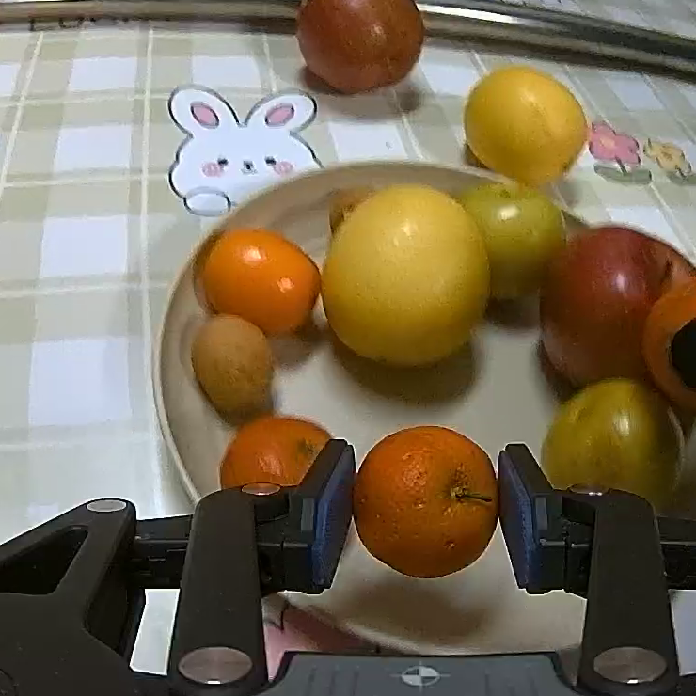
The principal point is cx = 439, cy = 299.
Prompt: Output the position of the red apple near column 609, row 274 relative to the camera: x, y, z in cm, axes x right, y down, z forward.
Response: (6.1, -0.5, 22.3)

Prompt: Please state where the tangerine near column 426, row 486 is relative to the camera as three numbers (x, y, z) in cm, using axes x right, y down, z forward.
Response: (0.1, 4.0, 14.2)

